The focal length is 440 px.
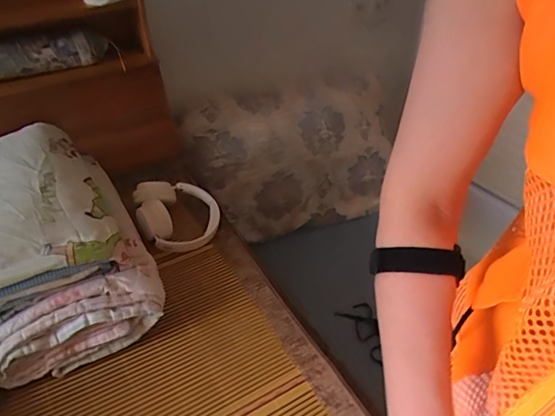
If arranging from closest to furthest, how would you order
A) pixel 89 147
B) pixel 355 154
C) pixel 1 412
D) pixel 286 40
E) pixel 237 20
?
pixel 1 412, pixel 89 147, pixel 237 20, pixel 286 40, pixel 355 154

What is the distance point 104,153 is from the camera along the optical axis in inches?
40.44

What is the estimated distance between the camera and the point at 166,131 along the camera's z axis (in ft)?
3.65

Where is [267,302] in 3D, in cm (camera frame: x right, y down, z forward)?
(-1.8, 17.2, 80.0)

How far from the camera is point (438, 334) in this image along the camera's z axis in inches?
14.14

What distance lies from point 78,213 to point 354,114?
36.59 inches

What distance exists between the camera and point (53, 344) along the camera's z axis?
64.3 cm

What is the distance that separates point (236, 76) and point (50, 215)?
0.66 meters

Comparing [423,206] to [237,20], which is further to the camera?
[237,20]

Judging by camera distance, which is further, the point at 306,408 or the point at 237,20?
the point at 237,20

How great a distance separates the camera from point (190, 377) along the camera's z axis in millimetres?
692

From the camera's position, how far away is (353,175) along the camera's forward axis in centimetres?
143.7

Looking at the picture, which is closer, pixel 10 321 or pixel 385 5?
pixel 10 321

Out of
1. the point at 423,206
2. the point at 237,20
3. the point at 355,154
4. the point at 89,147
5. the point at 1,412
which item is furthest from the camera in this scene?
the point at 355,154

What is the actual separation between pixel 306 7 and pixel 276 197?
0.54m

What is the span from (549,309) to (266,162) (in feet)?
3.28

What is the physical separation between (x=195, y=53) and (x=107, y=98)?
9.16 inches

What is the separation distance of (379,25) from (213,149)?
2.429ft

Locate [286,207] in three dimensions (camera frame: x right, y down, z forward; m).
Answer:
(0.028, -0.001, 1.339)

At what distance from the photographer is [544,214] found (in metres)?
0.30

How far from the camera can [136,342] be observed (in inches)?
28.14

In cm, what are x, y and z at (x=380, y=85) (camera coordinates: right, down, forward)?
(33.9, -40.5, 147.4)

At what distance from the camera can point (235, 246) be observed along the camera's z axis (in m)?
0.91
